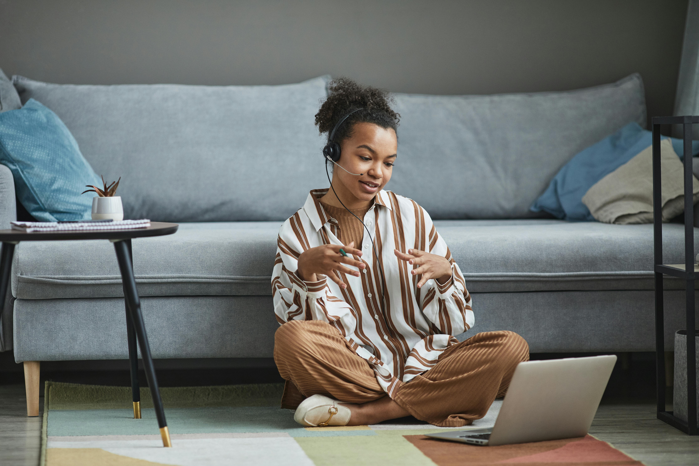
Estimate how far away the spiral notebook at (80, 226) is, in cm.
475.0
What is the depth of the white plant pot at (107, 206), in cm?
489.4
